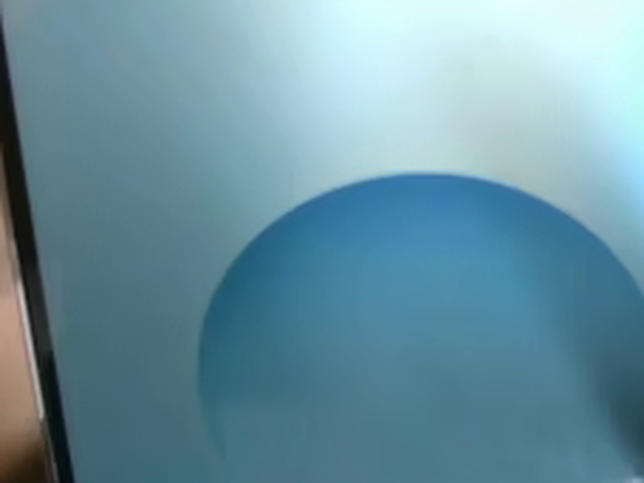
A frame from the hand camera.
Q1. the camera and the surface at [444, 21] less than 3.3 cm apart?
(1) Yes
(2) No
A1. (2)

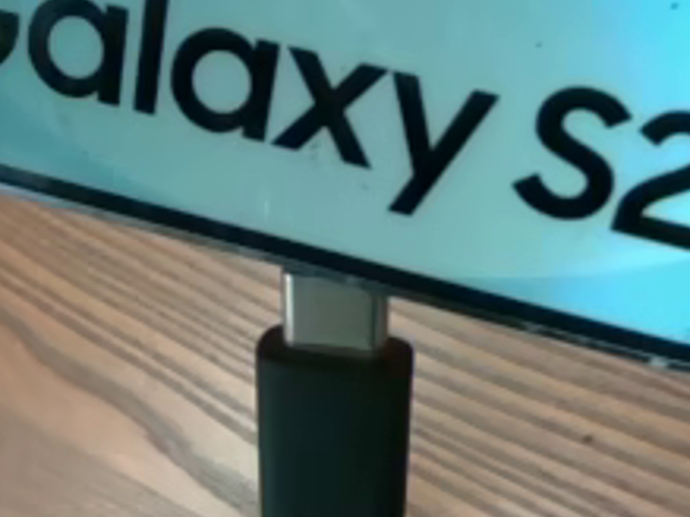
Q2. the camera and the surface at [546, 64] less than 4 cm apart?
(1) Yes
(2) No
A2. (2)

